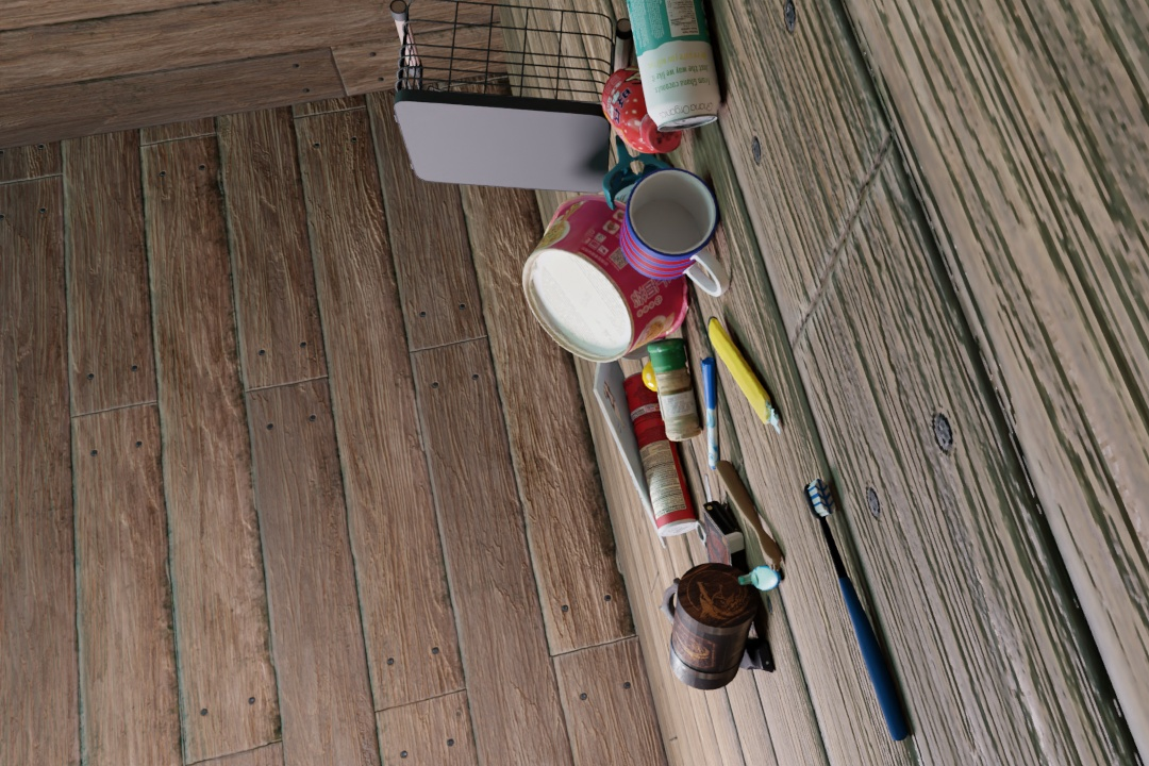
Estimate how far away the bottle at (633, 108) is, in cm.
85.1
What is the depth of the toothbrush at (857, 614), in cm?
61.7
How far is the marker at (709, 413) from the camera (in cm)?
97.6
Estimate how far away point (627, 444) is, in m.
1.312
